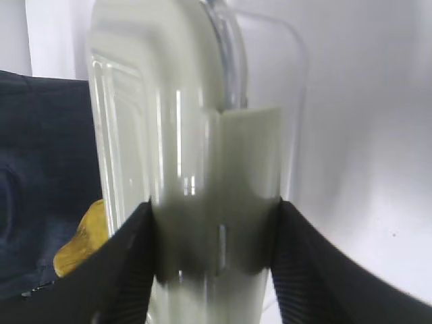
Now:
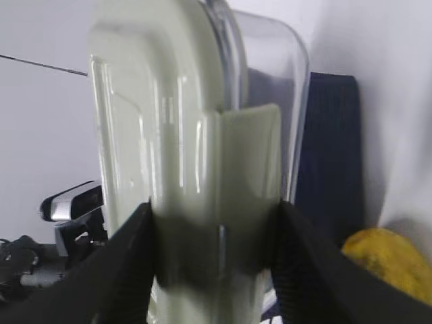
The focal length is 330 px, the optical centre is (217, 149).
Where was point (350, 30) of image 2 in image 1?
[84, 28]
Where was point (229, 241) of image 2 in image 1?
moved
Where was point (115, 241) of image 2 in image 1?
on the gripper
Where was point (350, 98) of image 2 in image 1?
[71, 89]
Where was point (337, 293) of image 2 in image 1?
on the gripper
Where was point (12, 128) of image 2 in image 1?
out of view
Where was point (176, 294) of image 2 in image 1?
moved
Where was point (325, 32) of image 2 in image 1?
[75, 34]
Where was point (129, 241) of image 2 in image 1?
on the gripper
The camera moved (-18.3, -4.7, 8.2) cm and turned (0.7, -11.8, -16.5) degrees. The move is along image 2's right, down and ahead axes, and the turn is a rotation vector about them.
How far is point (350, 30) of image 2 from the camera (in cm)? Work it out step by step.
Same point in image 1: (84, 28)
Lens distortion: small
With the camera's turn undone = (84, 28) rotated by (-0.7, 11.8, 16.5) degrees = (194, 16)
Parallax in x = 194 - 350 = -156 px
Pixels from centre = 194 - 217 = -23 px
Depth = (focal length * move right - pixels from centre * move ahead) / parallax = (330 * (-18.3) - (-23) * 8.2) / (-156) = (-6039 - (-188.6)) / (-156) = -5850.4 / (-156) = 37.5 cm
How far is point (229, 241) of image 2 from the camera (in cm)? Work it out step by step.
Same point in image 1: it moved, so can't triangulate
Depth by eye ≈ 9.3 cm
